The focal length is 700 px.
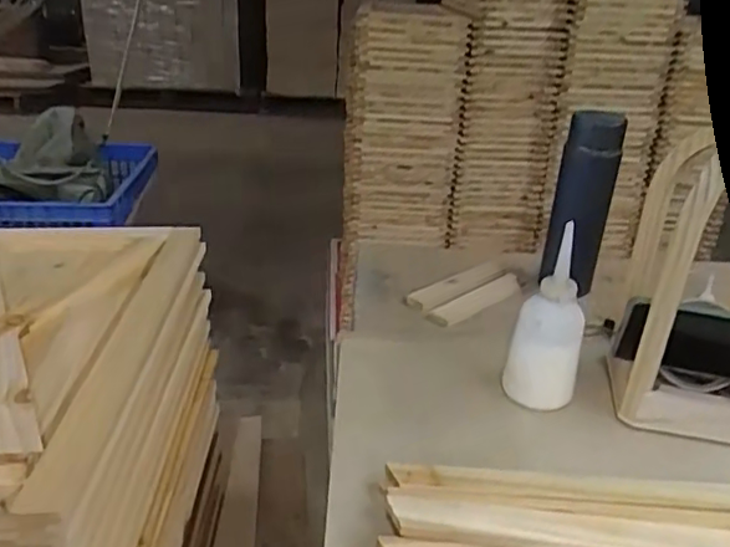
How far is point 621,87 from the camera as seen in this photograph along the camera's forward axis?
1.437 metres

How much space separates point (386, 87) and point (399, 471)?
39.82 inches

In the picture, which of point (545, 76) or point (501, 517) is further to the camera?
point (545, 76)

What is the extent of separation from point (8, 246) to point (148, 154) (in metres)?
1.460

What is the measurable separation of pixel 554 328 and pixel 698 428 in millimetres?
148

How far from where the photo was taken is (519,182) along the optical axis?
1.532m

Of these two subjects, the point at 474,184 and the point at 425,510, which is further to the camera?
the point at 474,184

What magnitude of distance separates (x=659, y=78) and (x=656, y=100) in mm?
50

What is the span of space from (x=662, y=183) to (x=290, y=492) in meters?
0.566

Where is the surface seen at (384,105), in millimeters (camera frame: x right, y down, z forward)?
(40, -341, 1409)

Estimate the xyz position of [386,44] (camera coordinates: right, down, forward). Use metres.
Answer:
(0.043, -0.466, 1.415)

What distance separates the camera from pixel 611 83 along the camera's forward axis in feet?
4.704

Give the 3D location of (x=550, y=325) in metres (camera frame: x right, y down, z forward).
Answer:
(0.156, 0.043, 0.584)

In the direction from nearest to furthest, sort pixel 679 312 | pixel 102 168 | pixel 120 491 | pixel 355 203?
pixel 120 491 → pixel 679 312 → pixel 355 203 → pixel 102 168

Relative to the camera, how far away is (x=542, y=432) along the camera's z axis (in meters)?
0.606

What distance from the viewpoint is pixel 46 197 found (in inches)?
73.00

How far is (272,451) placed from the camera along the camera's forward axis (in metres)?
0.948

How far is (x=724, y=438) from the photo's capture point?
587mm

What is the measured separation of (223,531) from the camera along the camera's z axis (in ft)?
2.752

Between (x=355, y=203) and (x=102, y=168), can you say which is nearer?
(x=355, y=203)

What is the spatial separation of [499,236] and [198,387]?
1.068 metres

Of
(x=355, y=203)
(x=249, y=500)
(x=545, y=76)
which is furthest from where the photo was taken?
(x=355, y=203)

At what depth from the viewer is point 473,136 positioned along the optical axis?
1.489 metres
